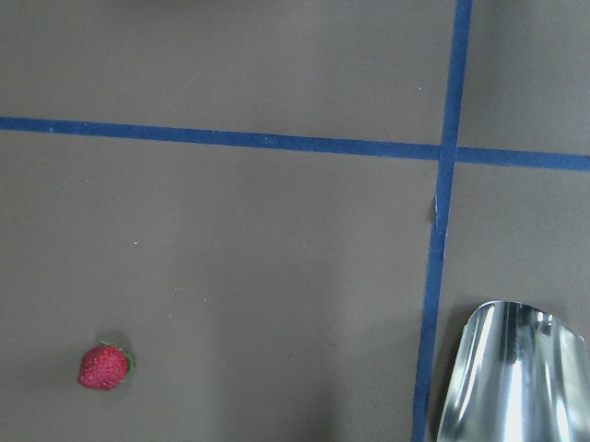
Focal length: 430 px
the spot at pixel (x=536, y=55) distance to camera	27.0 cm
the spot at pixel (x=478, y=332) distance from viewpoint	27.0 cm
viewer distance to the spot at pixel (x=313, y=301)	29.7 cm
